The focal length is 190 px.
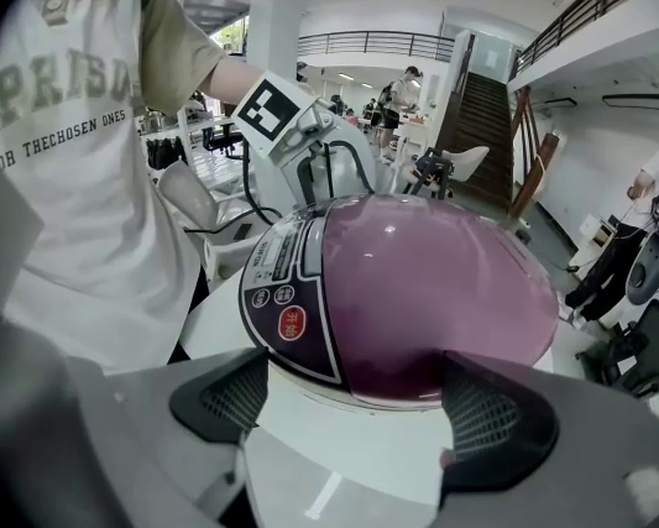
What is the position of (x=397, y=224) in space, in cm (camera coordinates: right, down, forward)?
(6.0, -3.5, 15.5)

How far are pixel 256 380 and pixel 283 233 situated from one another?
147 millimetres

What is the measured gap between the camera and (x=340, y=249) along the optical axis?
0.480ft

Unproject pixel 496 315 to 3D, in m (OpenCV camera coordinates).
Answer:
(0.102, 0.033, 0.086)

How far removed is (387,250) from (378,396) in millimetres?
91

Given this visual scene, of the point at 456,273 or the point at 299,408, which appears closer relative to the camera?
the point at 456,273

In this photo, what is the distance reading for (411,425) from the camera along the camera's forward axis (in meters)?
0.214

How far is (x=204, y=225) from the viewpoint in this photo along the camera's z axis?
34.99 inches

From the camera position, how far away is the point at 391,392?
3.62 inches

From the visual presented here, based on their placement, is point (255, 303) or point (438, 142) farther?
point (438, 142)

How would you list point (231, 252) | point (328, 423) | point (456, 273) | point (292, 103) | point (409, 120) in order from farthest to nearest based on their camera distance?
point (409, 120), point (231, 252), point (328, 423), point (292, 103), point (456, 273)

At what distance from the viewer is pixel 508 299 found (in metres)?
0.089

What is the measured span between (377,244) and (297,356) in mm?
92

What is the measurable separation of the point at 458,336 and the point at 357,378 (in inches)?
2.42

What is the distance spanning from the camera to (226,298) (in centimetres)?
37.4

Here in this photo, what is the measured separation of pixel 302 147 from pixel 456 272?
0.231m

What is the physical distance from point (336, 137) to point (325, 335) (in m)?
0.229

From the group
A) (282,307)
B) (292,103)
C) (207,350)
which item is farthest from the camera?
(207,350)

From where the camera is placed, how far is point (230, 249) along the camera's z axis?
785 millimetres

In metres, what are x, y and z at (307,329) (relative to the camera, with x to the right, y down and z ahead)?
(-0.015, 0.041, 0.115)

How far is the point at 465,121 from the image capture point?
2.421m

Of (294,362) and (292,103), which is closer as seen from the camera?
(294,362)

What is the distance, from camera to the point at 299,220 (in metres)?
0.203
